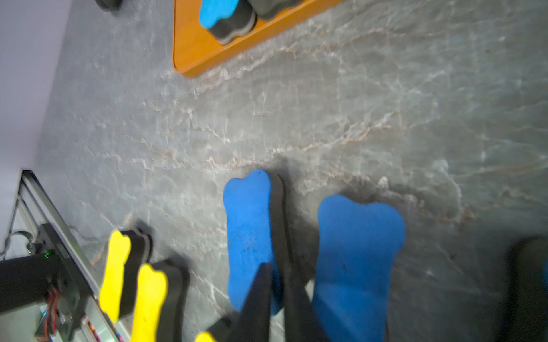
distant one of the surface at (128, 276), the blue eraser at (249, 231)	The surface at (128, 276)
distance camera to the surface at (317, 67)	123 mm
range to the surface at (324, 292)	80 mm
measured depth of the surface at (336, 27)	120 mm
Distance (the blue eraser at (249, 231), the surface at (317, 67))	102 mm
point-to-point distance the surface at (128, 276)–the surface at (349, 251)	196 mm
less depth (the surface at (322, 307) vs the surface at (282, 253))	The surface at (322, 307)
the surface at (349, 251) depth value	80 mm
